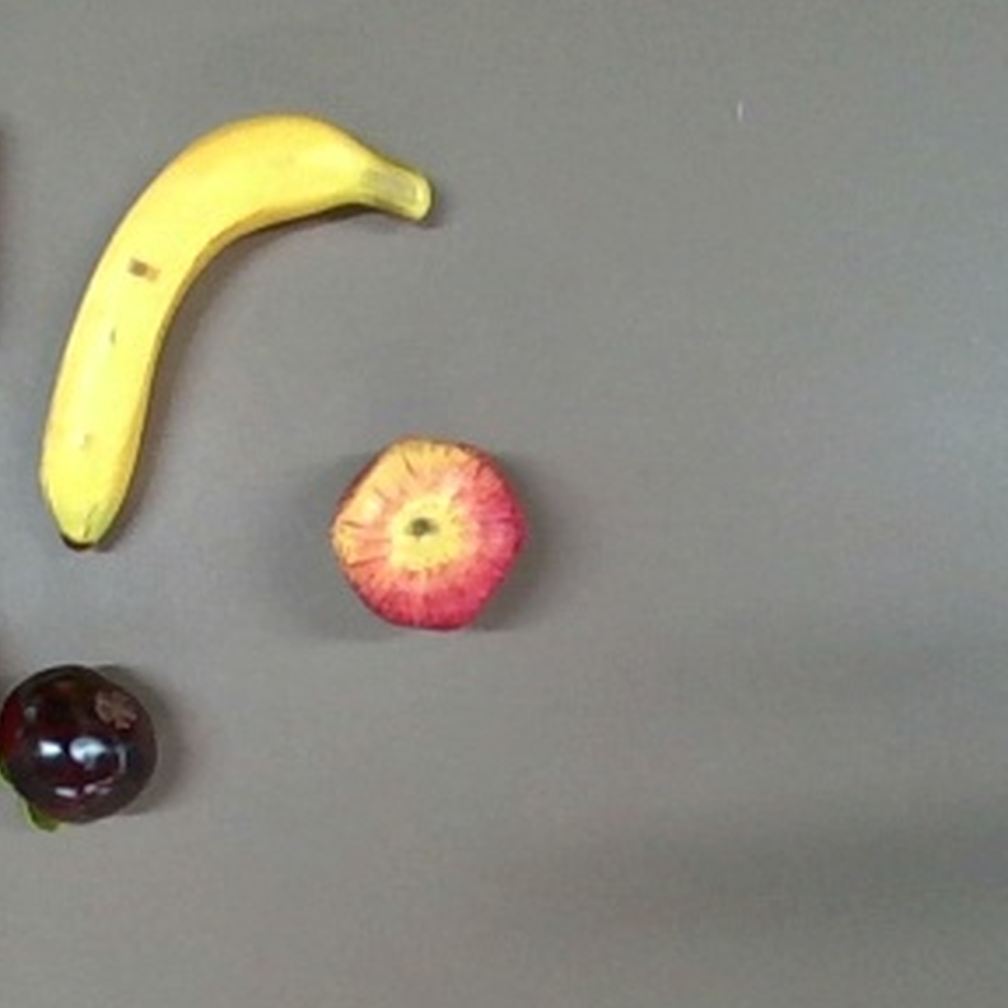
Q: In standard image coordinates, is the x value of the banana less than half the image width?
A: Yes
Q: If the photo were rotated 90 degrees clockwise, which would be further left: the dark plum or the banana?
A: The dark plum
Q: Listing them left to right as the camera sees them, which should I name first, the banana or the dark plum?
A: The dark plum
Q: Which half of the frame is the better place to drop a tool that must not touch the dark plum, right or left?
A: Right
